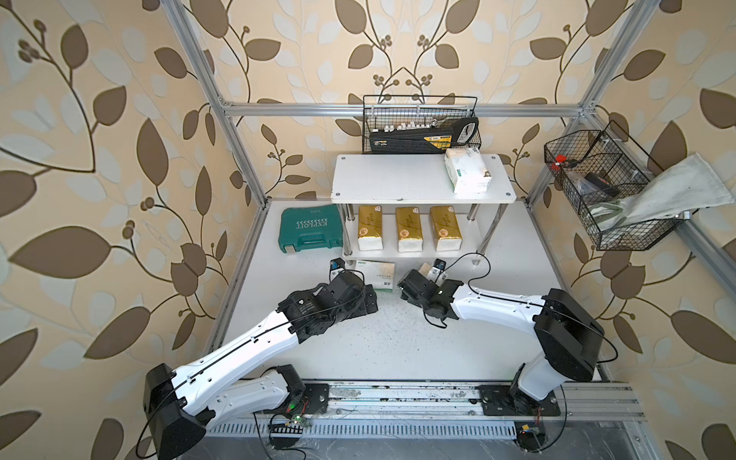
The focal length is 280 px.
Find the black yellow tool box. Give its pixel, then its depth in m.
(432, 136), 0.826 m
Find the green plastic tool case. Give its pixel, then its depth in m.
(312, 227), 1.070 m
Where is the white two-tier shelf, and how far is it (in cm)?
(391, 182), 79.6 cm
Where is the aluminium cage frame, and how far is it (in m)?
(234, 115), 0.966 m
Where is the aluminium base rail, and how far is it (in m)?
(354, 410), 0.740 m
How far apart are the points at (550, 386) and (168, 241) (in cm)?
95.2
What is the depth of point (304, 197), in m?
1.253
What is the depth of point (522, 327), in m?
0.492
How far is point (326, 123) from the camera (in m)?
0.987
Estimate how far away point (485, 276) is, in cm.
67.8
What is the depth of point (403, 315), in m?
0.910
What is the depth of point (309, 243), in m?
1.084
